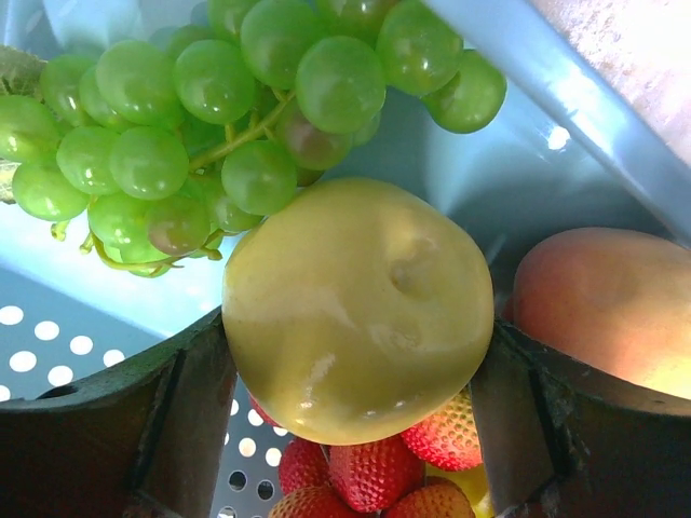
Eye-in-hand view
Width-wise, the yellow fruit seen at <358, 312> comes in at 0.071 metres.
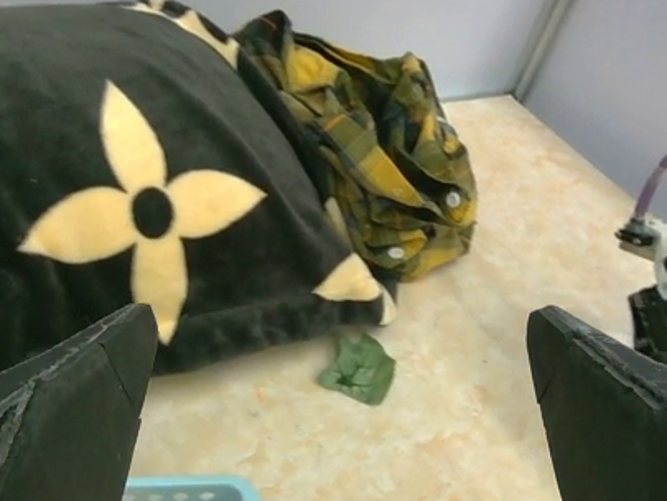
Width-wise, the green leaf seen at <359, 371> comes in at 0.052 metres.
